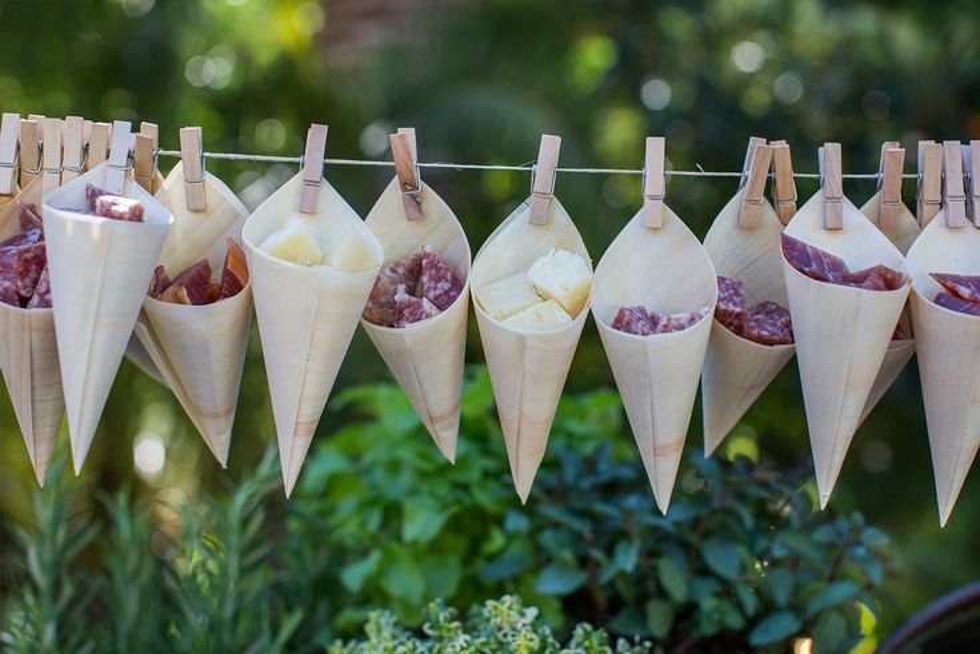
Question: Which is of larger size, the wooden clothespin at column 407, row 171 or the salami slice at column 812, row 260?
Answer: The wooden clothespin

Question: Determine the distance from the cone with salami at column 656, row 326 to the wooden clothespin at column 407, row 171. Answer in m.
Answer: 0.2 meters

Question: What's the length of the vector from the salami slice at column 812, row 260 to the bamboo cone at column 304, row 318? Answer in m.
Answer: 0.4 meters

